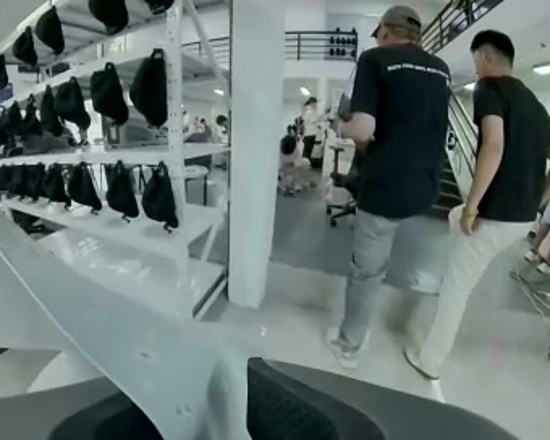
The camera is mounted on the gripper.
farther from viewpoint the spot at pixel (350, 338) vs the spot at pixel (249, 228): the spot at pixel (249, 228)
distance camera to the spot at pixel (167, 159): 0.87 meters
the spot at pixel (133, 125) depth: 1.20 meters
